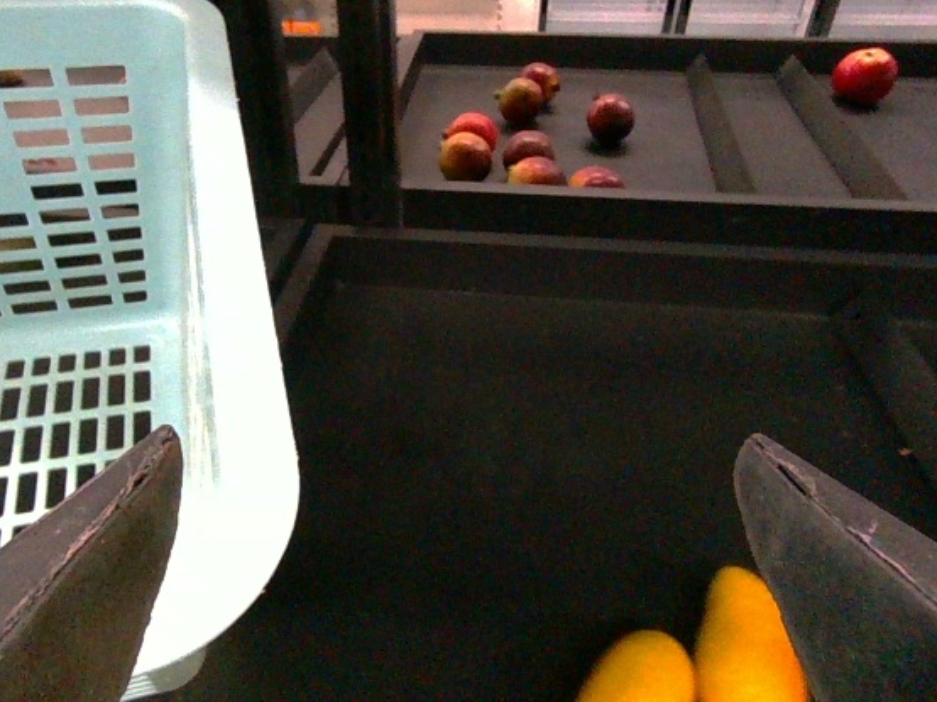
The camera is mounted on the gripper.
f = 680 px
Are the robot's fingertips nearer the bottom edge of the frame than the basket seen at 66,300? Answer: Yes.
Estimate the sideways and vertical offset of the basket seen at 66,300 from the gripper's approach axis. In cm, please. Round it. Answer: 20 cm left / 12 cm down.
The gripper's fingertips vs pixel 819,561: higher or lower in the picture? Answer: Higher.
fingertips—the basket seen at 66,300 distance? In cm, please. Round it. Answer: 34 cm.
